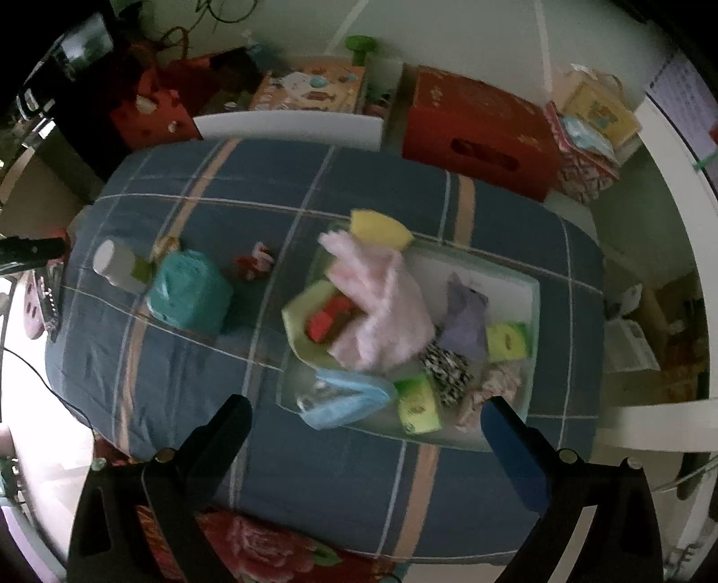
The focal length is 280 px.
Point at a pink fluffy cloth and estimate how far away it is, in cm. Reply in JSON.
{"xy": [381, 301], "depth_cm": 26.6}
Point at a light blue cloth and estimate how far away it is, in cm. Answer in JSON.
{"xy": [346, 399], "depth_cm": 24.7}
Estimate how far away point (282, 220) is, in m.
0.364
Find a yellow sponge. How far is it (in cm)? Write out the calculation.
Location: (378, 229)
Edges: (350, 221), (414, 238)
Size in pixels = sqrt((414 - 350)**2 + (238 - 221)**2) = 66 px
Real size ~ 7.4 cm
Distance from the camera = focal length * real size / size in pixels = 280 * 7.4 / 66 = 31.4 cm
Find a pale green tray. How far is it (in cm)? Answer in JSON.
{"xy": [534, 309], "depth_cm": 31.8}
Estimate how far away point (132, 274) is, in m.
0.294
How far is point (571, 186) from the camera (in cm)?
47.6
